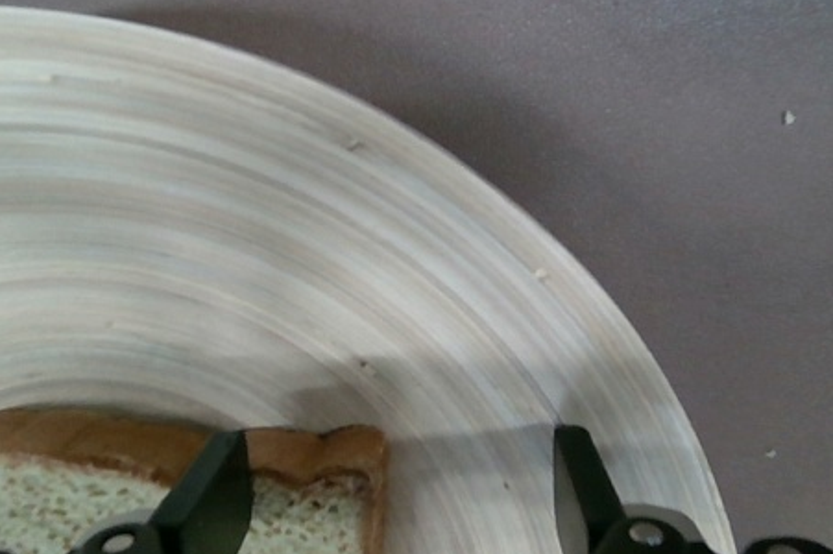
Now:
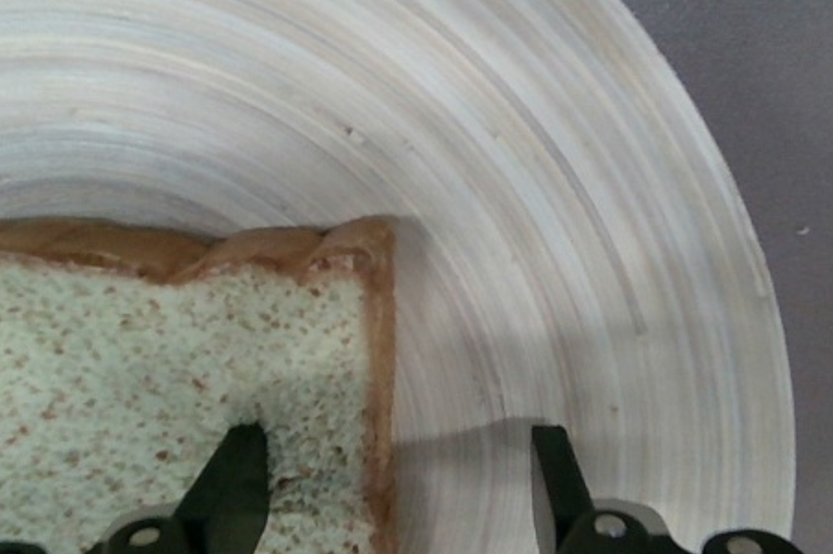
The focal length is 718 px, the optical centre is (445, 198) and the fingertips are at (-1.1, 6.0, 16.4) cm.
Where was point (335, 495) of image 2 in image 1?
out of view
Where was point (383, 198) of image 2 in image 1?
[388, 420]
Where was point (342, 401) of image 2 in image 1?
out of view
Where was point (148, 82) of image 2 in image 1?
[181, 306]
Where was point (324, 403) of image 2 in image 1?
out of view
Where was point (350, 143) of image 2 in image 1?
[362, 373]
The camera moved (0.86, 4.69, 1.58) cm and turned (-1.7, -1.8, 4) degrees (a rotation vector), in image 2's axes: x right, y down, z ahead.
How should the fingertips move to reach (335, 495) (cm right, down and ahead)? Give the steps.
Same point in image 1: out of view, so can't triangulate
Depth by eye ≈ 15.3 cm
Right of the camera = (x − centre x) × depth ÷ focal length = (335 − 445) × 15.3 ÷ 718 = -2.3 cm
Down from the camera = (y − centre y) × depth ÷ focal length = (495 − 198) × 15.3 ÷ 718 = 6.3 cm
From the fingertips = (right, down, depth) − fingertips = (-2.3, 6.3, 15.3) − (-1.1, 6.0, 16.4) = (-1.2, 0.3, -1.1) cm
Between the fingers? yes
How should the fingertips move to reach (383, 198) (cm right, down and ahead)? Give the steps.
Same point in image 1: (388, 420)
Lens distortion: small
With the camera's turn undone = (388, 420) rotated by (1.7, 1.8, -4) degrees = (426, 399)
Parallax in y = 399 − 198 = 201 px
Pixels from centre = 399 − 198 = 201 px
Depth = (focal length × move down − pixels from centre × move ahead) ÷ parallax = (718 × 4.69 − 201 × 1.58) ÷ 201 = (3367.42 − 317.58) ÷ 201 = 3049.84 ÷ 201 = 15.2 cm
Right of the camera = (x − centre x) × depth ÷ focal length = (383 − 445) × 15.2 ÷ 718 = -1.3 cm
Down from the camera = (y − centre y) × depth ÷ focal length = (198 − 198) × 15.2 ÷ 718 = 0.0 cm
From the fingertips = (right, down, depth) − fingertips = (-1.3, 0.0, 15.2) − (-1.1, 6.0, 16.4) = (-0.2, -6.0, -1.2) cm
Between the fingers? no
